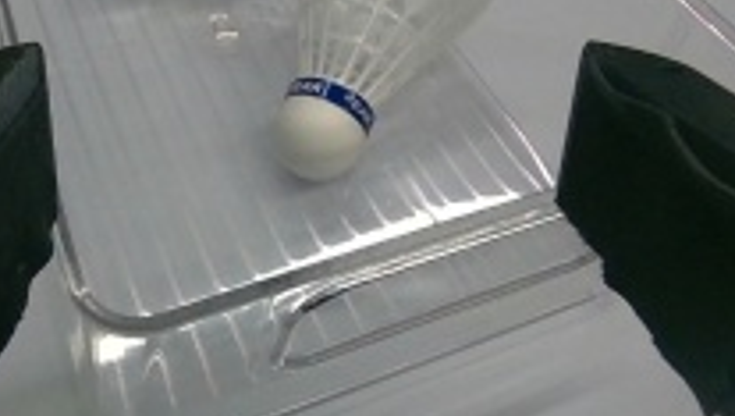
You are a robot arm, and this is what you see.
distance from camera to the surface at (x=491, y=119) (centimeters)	26
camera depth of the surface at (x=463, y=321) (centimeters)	21
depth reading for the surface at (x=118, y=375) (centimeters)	18
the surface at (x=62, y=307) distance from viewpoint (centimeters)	19
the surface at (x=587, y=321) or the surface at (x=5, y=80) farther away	surface at (x=587, y=321)
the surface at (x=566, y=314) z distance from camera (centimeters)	22
